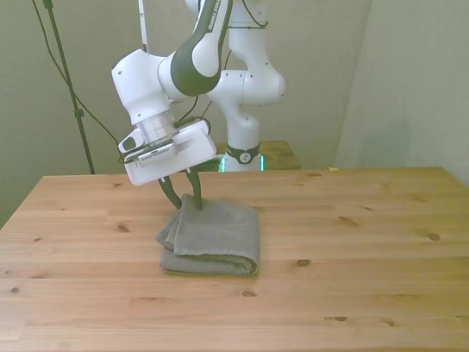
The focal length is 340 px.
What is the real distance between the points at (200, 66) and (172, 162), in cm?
20.1
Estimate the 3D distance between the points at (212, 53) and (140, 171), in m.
0.28
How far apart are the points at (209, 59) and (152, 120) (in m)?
0.16
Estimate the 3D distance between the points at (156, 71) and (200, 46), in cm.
11.5
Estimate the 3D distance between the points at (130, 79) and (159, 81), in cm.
7.0
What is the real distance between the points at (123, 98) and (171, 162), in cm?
16.0
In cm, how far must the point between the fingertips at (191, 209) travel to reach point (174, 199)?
4.6
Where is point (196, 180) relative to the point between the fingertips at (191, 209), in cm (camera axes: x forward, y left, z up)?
-3.8, -0.9, 6.3
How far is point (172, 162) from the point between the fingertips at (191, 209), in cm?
11.9
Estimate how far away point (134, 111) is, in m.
0.67
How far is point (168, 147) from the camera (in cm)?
71.2
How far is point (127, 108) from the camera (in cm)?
68.2
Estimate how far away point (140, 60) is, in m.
0.65
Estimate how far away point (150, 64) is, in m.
0.68
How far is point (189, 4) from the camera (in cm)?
75.5
